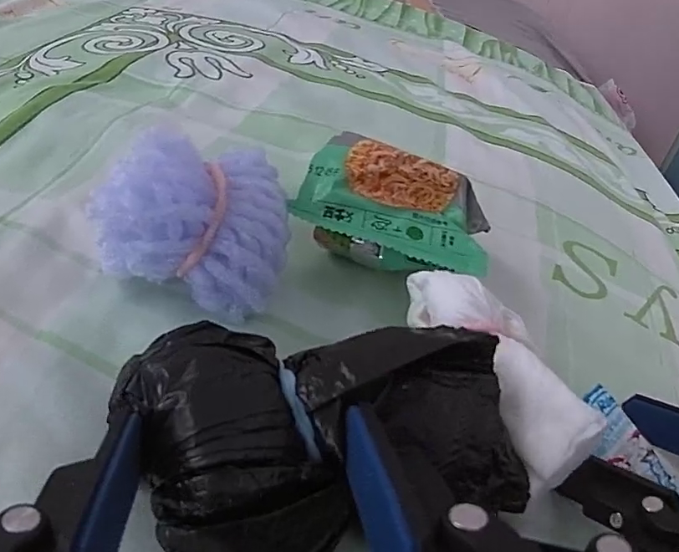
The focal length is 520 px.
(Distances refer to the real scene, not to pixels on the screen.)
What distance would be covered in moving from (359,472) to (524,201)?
9.92 inches

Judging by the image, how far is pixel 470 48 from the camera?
1.996 ft

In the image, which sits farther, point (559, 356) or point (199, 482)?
point (559, 356)

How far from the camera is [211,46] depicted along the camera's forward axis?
1.241ft

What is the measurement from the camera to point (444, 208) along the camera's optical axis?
0.203 meters

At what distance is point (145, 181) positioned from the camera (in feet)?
0.466

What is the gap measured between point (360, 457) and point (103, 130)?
0.747 ft

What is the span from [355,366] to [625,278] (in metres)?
0.240

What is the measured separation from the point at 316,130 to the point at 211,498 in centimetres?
24.7

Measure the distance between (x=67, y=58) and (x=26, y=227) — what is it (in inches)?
8.19

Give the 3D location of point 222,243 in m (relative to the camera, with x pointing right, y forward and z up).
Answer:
(-0.036, 0.156, 0.010)

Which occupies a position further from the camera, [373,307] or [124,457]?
[373,307]

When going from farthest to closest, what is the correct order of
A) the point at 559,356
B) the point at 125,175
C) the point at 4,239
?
the point at 559,356 > the point at 4,239 > the point at 125,175

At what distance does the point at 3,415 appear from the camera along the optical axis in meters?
0.121

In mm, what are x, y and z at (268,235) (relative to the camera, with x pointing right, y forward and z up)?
(-23, 166, 13)

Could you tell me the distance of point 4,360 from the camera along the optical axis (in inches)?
5.28

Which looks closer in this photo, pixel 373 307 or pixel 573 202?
pixel 373 307

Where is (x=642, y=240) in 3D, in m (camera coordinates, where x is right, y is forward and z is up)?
(0.231, 0.338, 0.028)

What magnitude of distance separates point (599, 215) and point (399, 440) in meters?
0.292

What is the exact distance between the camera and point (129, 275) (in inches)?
6.75

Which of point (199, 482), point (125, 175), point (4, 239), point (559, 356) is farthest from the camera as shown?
point (559, 356)

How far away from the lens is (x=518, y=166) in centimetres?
34.9

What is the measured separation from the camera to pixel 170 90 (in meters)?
0.300
